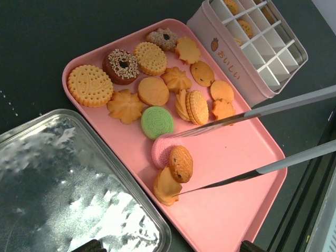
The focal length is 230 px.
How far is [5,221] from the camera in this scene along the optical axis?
7.37 inches

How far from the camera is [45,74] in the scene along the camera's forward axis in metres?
0.243

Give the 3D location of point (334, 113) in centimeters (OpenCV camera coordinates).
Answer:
(39.0, -2.9, 52.7)

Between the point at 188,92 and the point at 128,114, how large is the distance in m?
0.087

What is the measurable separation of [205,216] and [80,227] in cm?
14.4

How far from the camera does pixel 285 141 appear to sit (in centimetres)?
40.4

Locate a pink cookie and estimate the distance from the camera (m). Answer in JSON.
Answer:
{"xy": [160, 152], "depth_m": 0.263}

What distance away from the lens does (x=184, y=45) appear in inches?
13.18

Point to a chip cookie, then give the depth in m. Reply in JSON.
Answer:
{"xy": [182, 163], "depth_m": 0.259}

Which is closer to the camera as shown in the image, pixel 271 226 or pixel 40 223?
pixel 40 223

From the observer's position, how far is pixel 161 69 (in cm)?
30.5

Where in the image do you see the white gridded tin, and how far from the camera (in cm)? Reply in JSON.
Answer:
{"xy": [225, 57], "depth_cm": 35.0}

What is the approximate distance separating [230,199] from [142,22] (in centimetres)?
27.8

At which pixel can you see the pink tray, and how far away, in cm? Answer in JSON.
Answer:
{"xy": [233, 155], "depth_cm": 33.1}

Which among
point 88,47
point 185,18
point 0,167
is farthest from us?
point 185,18

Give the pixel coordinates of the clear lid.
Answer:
[24,183]

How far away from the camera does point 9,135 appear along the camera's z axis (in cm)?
20.5

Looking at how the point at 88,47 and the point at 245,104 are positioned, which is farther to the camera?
the point at 245,104

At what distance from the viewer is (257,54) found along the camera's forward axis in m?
0.355

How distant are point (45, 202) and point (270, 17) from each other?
0.464 metres

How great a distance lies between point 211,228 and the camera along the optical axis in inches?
10.89

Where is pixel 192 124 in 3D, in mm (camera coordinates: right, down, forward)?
(32, -2, 310)
